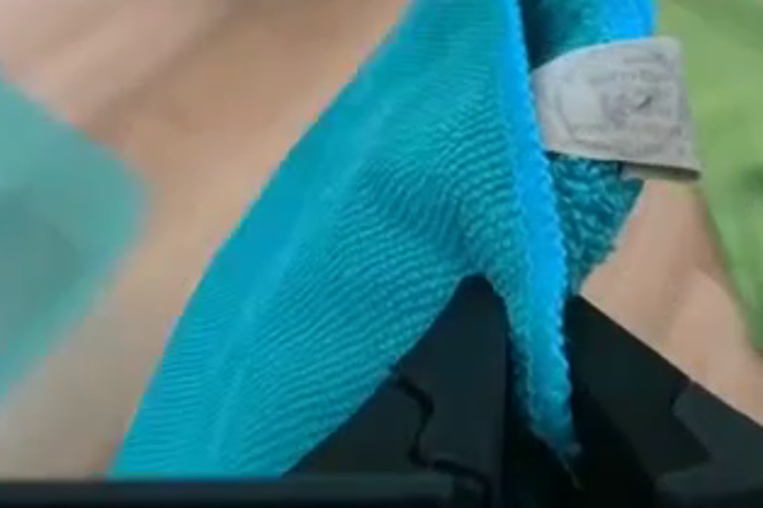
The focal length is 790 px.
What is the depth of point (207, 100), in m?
0.36
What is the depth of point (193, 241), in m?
0.33
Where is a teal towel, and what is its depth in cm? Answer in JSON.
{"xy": [496, 280], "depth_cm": 9.7}
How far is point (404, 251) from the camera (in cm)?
10.7
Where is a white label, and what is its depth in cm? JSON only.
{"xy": [618, 108], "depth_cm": 10.6}
